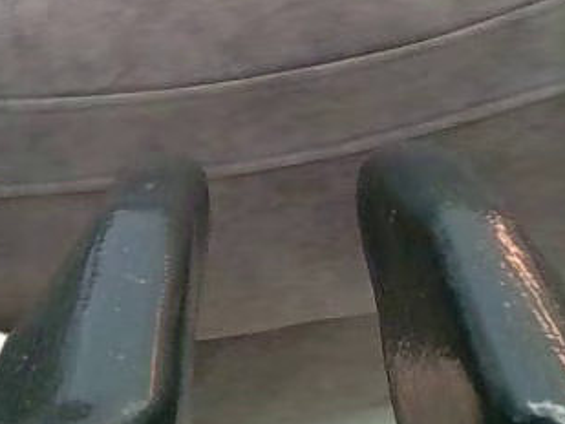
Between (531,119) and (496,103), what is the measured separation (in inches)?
0.78

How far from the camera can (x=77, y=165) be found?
29.8cm

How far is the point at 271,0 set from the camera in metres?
0.297

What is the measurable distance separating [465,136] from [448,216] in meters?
0.266

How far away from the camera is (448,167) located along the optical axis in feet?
0.282

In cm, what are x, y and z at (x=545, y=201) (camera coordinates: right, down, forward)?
(12.5, -0.6, 36.3)

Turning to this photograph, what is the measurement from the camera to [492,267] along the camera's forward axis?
0.228ft

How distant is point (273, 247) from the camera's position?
0.343m

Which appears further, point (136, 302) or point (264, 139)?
point (264, 139)

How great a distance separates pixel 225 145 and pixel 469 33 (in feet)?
0.373

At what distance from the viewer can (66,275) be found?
0.220 ft

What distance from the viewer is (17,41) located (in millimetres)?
282

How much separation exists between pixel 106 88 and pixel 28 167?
0.046m

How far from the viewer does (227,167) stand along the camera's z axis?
31.2 cm

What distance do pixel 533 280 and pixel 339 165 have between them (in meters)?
0.257

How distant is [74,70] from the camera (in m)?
0.286

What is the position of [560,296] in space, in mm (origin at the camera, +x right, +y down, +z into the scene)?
(24, 7, 69)

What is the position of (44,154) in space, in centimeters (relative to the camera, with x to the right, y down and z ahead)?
(-9.7, -2.4, 29.3)

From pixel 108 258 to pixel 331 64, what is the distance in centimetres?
24.8
